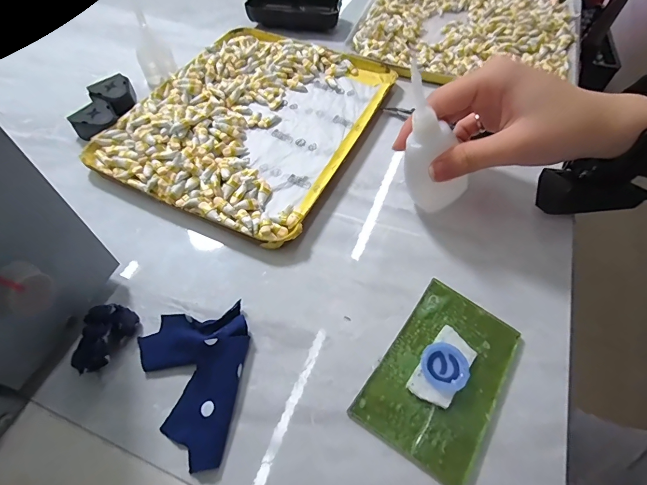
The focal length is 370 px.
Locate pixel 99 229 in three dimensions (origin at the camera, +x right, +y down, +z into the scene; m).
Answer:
(-0.169, -0.010, 0.276)

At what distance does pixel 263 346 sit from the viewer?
0.753ft

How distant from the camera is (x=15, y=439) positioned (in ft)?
0.655

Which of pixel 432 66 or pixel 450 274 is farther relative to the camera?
pixel 432 66

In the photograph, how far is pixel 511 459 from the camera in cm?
19.7

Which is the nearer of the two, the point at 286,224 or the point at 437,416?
the point at 437,416

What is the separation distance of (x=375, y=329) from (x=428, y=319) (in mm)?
35

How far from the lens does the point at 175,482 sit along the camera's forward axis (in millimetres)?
189

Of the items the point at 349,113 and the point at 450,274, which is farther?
the point at 349,113

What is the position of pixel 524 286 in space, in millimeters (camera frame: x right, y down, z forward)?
(141, 31, 256)

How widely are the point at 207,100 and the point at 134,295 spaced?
0.198 m

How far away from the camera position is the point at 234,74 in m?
0.381

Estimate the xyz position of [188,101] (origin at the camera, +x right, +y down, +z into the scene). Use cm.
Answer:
(-12.6, -13.1, 34.0)

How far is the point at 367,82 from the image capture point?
1.272 feet

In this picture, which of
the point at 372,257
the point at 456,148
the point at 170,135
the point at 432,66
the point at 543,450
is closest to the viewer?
the point at 543,450

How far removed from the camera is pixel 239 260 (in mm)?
263

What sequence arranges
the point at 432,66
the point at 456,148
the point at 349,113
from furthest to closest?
the point at 432,66 → the point at 349,113 → the point at 456,148

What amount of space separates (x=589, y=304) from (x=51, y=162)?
4.136 feet

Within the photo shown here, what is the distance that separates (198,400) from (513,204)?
0.272 m

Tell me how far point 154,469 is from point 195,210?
6.44 inches

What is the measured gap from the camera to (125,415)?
0.207 meters

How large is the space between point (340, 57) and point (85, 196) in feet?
0.920

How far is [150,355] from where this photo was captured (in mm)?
220
